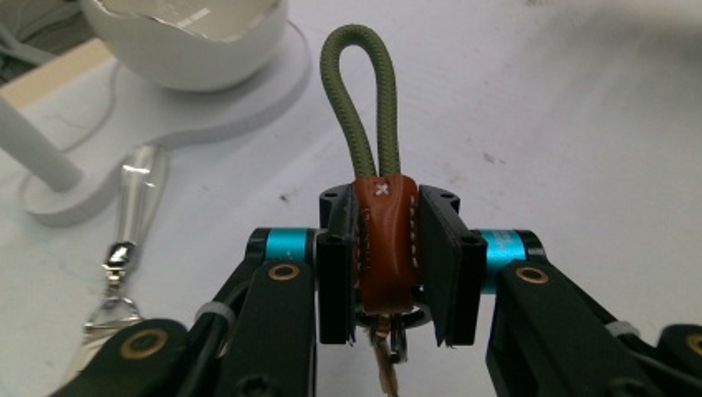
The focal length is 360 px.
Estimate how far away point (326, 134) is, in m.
0.272
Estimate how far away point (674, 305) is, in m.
0.193
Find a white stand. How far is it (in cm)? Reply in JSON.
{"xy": [171, 119], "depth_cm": 26.8}
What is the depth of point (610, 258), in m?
0.208
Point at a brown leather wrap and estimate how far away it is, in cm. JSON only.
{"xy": [386, 255], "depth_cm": 9.1}
